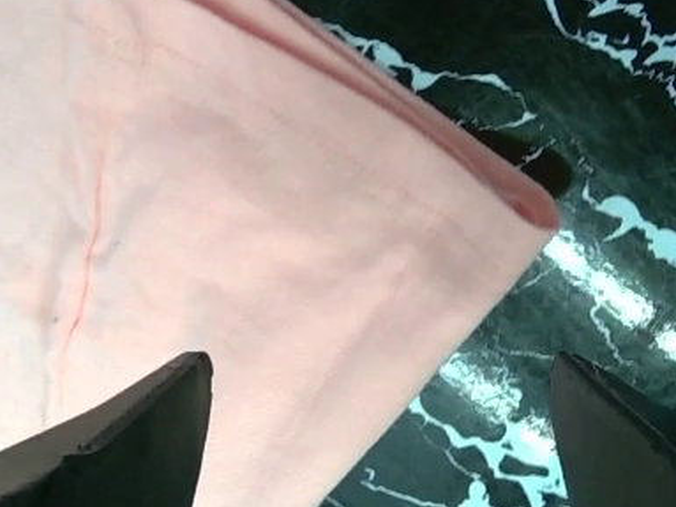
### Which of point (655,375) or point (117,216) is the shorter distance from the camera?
point (655,375)

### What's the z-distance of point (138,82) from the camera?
21.5cm

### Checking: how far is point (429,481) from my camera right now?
26.0cm

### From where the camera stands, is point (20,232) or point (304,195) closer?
point (304,195)

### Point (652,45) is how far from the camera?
15.5cm

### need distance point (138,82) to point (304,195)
6.1cm

